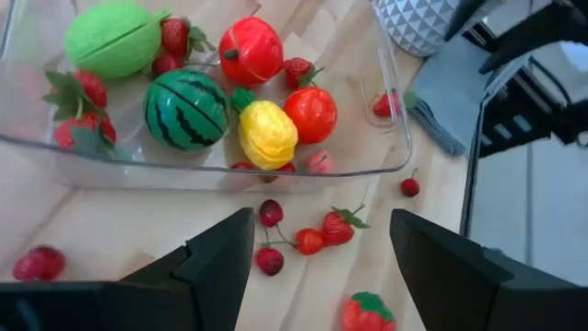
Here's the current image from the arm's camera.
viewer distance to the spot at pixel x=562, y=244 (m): 2.242
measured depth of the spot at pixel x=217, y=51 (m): 0.296
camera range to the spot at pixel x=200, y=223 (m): 0.239
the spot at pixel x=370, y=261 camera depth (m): 0.303
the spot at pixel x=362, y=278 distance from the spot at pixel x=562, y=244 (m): 2.834
